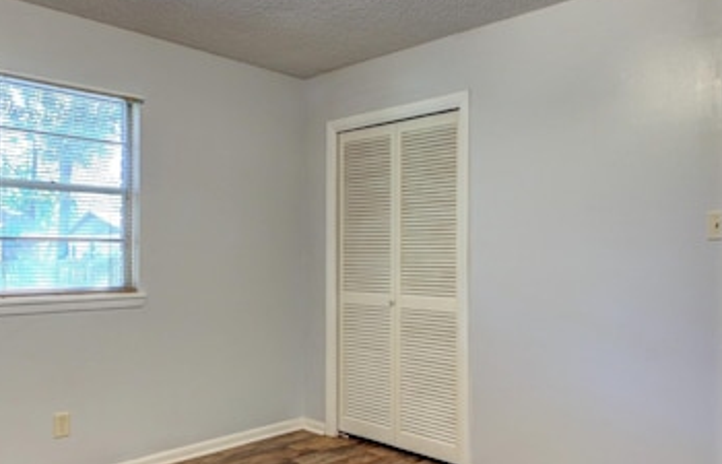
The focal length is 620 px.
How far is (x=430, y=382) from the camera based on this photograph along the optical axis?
365cm

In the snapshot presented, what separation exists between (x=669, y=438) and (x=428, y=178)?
1794 mm

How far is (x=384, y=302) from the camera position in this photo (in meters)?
3.91

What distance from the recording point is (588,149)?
303cm

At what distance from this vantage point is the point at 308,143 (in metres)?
4.36

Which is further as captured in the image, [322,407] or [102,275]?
[322,407]

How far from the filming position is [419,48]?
3.72m

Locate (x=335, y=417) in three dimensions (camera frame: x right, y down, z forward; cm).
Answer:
(-18, 125, 411)

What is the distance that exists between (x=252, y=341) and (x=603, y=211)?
7.31 ft

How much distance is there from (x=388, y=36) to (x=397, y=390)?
209 centimetres

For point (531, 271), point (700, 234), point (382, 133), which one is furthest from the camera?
point (382, 133)

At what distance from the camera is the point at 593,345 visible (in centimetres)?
298

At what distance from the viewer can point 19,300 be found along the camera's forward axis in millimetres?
2863

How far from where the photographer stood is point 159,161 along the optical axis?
3.49 meters

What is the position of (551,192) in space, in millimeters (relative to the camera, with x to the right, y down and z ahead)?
(926, -186, 3144)

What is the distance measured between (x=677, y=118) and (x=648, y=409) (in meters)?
1.26

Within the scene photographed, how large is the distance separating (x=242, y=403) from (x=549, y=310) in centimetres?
198

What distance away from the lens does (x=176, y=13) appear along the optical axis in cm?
313

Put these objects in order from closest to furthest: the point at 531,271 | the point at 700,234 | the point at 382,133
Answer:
the point at 700,234
the point at 531,271
the point at 382,133

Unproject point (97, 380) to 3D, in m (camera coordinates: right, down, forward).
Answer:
(-1.40, 0.79, 3.17)

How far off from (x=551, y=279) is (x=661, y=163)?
0.71 metres

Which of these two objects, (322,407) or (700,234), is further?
(322,407)

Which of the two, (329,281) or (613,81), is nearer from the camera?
(613,81)
